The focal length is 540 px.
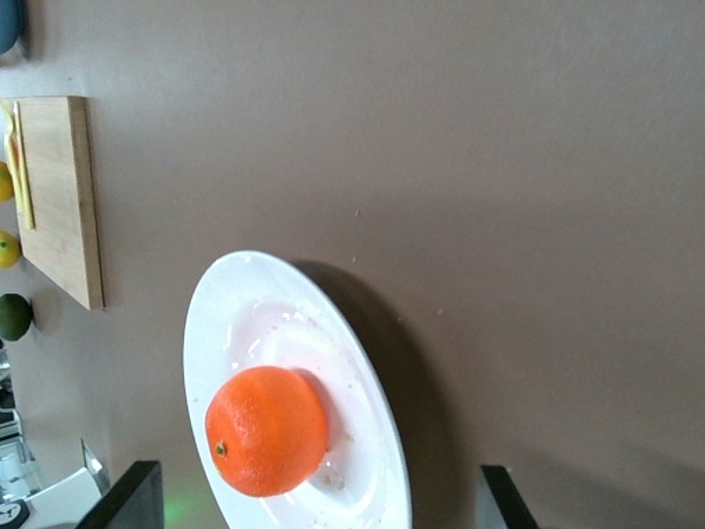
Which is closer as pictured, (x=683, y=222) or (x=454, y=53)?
(x=683, y=222)

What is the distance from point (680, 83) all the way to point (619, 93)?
1.8 centimetres

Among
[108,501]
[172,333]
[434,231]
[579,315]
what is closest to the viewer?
[108,501]

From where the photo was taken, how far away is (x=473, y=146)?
8.80 inches

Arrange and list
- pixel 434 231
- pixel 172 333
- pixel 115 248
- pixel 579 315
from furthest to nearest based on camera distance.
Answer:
pixel 115 248
pixel 172 333
pixel 434 231
pixel 579 315

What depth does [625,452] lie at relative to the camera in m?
0.19

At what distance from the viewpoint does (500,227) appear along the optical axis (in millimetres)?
219

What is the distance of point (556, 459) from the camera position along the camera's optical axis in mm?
214

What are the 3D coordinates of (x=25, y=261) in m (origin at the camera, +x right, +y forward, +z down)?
(-0.571, 0.938, -0.006)

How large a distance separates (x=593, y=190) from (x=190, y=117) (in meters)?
0.31

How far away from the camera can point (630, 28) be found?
0.17m

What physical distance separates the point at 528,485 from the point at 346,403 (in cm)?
10.5

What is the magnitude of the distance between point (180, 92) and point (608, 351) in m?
0.35

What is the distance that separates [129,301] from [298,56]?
0.36 metres

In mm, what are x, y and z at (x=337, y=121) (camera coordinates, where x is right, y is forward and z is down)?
(-8, 283, -75)

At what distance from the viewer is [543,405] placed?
215 mm

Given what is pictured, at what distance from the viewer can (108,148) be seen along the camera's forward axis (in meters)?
0.54

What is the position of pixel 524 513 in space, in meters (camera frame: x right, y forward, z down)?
(0.039, 0.119, 0.056)

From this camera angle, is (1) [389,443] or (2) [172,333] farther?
(2) [172,333]

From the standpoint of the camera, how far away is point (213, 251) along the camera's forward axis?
40.5cm

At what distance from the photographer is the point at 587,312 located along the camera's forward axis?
19.6cm

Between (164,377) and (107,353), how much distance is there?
0.17 m

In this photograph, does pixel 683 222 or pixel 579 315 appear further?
pixel 579 315
